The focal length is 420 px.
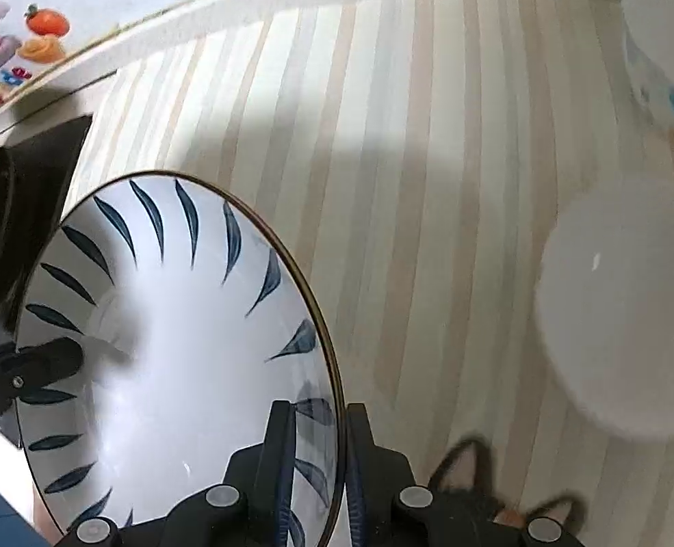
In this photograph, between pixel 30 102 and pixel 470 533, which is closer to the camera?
pixel 470 533

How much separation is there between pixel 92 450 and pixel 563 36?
391mm

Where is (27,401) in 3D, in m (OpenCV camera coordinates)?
(-0.163, 0.064, 0.170)

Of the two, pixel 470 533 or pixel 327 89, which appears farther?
pixel 327 89

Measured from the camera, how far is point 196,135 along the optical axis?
0.330 m

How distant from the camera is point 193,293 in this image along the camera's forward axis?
160 millimetres

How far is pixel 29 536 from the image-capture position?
782mm

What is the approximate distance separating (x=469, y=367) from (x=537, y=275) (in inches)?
2.48

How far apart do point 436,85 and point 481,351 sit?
17.5cm

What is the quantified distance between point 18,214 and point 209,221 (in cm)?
40.8

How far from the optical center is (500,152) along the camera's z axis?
23.4 cm

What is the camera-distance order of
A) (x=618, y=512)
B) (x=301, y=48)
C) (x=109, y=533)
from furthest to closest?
(x=301, y=48), (x=618, y=512), (x=109, y=533)

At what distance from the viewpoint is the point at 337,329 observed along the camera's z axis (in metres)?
0.248

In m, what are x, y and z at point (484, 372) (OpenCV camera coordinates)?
(0.079, 0.052, 0.211)

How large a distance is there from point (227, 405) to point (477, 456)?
137 mm

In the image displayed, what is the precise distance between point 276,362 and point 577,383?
121 millimetres

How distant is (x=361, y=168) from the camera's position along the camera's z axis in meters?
0.266

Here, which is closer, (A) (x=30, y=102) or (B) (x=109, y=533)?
(B) (x=109, y=533)

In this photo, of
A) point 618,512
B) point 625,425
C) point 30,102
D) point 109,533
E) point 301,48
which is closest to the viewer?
point 109,533

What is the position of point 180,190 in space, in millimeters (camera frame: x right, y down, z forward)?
(-57, -32, 146)

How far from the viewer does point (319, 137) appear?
0.283m

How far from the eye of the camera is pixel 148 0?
1.054ft

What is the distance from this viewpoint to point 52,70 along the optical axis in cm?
42.2
